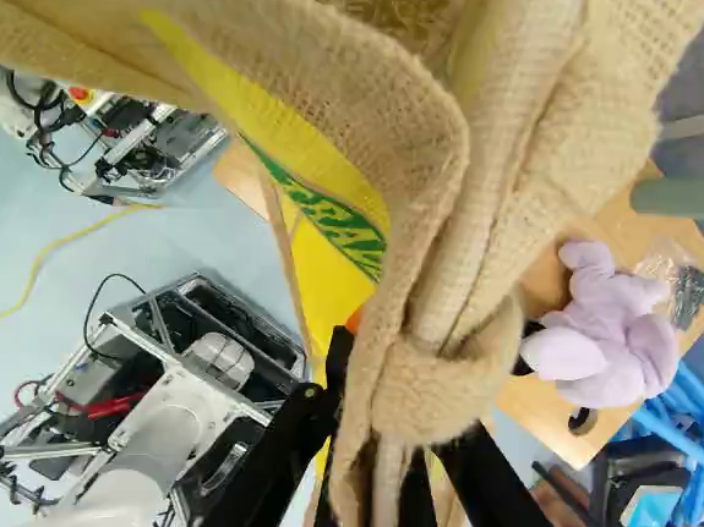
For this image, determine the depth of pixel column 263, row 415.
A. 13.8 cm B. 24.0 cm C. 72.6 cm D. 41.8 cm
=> C.
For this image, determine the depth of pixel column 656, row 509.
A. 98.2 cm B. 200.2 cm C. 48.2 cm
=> A.
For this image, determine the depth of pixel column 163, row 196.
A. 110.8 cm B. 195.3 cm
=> A.
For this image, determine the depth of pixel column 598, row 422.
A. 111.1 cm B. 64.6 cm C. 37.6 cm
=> B.
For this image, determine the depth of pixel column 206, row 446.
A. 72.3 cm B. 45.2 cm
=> A.
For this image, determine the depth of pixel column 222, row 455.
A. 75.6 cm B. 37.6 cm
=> A.
